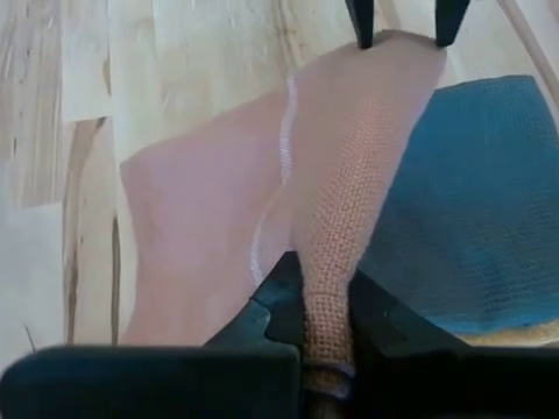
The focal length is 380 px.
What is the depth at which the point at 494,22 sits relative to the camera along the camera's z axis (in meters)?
0.354

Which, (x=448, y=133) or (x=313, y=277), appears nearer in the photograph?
(x=313, y=277)

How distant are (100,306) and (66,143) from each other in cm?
13.9

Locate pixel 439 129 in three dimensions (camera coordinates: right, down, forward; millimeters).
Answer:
(120, -60, 284)

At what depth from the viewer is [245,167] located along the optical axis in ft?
0.895

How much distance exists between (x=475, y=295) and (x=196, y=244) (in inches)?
7.28

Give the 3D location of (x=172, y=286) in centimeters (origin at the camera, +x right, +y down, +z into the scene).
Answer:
(-7.1, 5.2, 25.4)

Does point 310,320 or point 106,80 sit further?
point 106,80

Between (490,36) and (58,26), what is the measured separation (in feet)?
1.329

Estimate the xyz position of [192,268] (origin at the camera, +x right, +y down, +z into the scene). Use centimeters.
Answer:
(-5.8, 3.9, 25.2)

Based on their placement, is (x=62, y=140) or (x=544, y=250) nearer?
(x=544, y=250)

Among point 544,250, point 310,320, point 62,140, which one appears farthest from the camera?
point 62,140

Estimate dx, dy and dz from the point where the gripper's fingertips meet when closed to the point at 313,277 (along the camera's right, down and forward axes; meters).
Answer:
(-0.003, -0.003, -0.023)

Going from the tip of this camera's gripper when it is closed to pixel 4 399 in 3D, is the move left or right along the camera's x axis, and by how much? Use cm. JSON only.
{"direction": "left", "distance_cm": 3.7}

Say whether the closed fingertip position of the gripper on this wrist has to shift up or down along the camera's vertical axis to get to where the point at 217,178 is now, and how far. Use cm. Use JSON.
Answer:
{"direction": "up", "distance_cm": 4.1}

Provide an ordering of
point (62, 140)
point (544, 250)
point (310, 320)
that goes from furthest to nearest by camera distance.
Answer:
point (62, 140)
point (544, 250)
point (310, 320)

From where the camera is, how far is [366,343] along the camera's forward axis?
6.7cm

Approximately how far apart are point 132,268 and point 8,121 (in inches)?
6.84

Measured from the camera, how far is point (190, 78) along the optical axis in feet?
1.094

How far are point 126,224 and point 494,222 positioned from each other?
269 mm

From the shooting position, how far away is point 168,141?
0.294 meters

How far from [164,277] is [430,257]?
18.1 centimetres

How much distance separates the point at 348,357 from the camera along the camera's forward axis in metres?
0.074

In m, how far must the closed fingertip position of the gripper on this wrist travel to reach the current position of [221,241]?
0.150

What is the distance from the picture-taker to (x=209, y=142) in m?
0.283

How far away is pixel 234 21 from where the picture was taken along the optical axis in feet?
1.161

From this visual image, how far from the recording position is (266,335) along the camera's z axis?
0.202 ft
